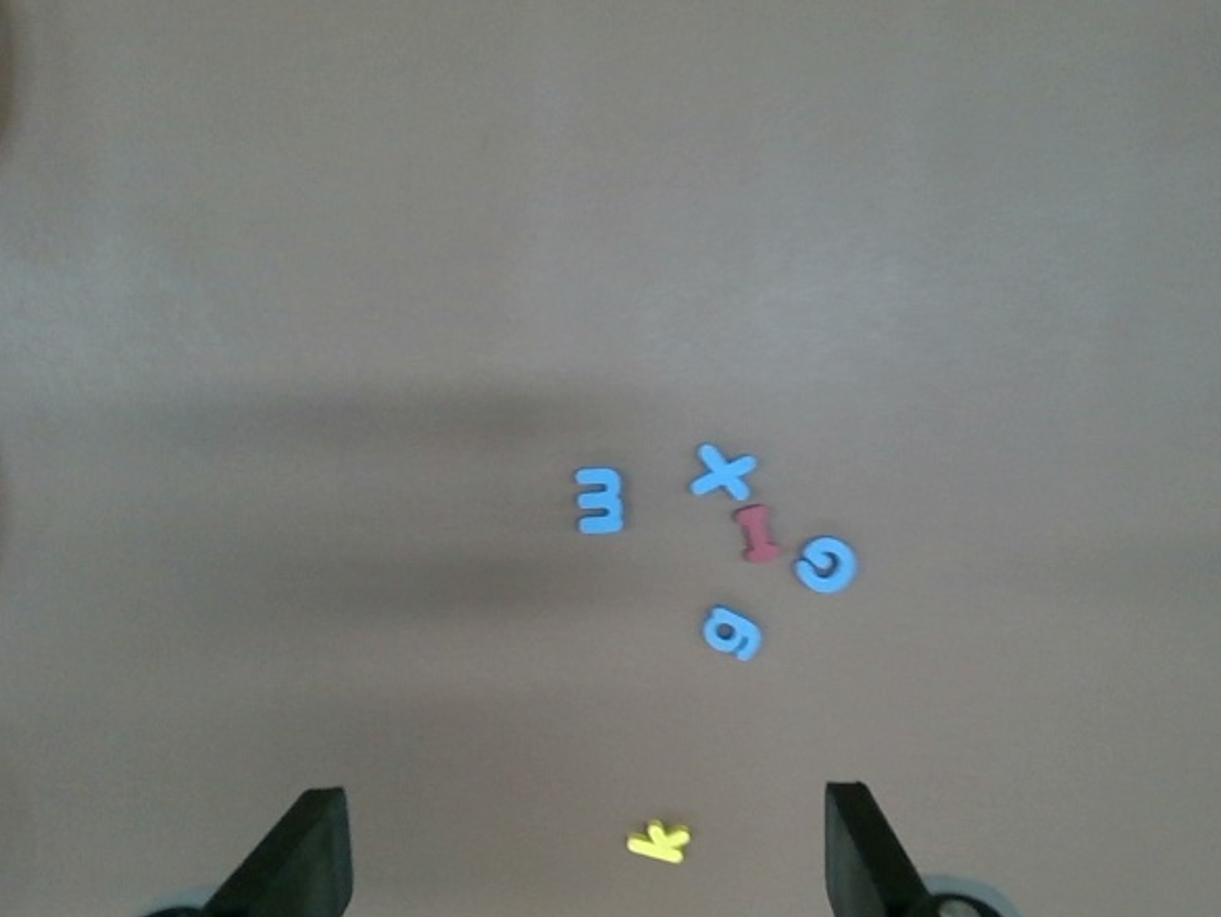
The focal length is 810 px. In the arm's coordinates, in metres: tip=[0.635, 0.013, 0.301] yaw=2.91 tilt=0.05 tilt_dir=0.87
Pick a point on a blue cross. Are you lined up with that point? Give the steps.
Blue cross: at (724, 474)
Where the gripper would land: (629, 524)
Offset right in the picture ≈ 0.053 m
Offset up in the picture ≈ 0.029 m
Picture right, in the arm's axes = (cos(yaw), sin(yaw)) = (cos(2.91), sin(2.91)) = (-0.973, 0.230)
Picture up, in the arm's axes = (-sin(yaw), cos(yaw)) = (-0.230, -0.973)
Move = offset right × picture right + offset up × picture up = 0.053 × (-0.973, 0.230) + 0.029 × (-0.230, -0.973) = (-0.058, -0.016) m
Target = tip + move = (0.635, 0.013) + (-0.058, -0.016) = (0.577, -0.003) m
Length of the move = √((-0.058)² + (-0.016)²) = 0.060 m
Lined up (within 0.02 m)? 0.060 ≥ 0.02, so no
